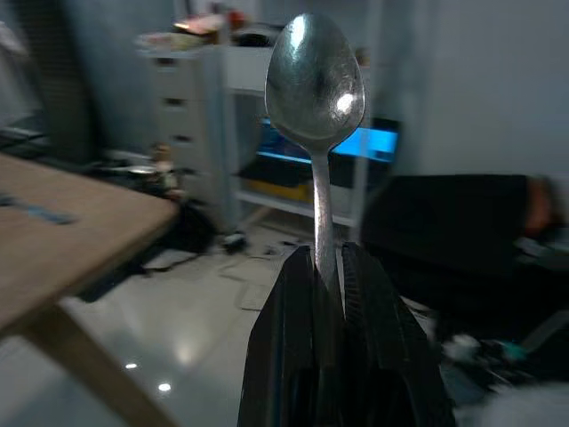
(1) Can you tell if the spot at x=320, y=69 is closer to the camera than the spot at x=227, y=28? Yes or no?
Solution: yes
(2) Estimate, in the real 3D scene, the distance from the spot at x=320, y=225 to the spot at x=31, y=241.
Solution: 38.8 centimetres
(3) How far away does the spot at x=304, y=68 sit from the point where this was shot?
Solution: 13.2 centimetres
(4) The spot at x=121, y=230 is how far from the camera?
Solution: 37.9 centimetres
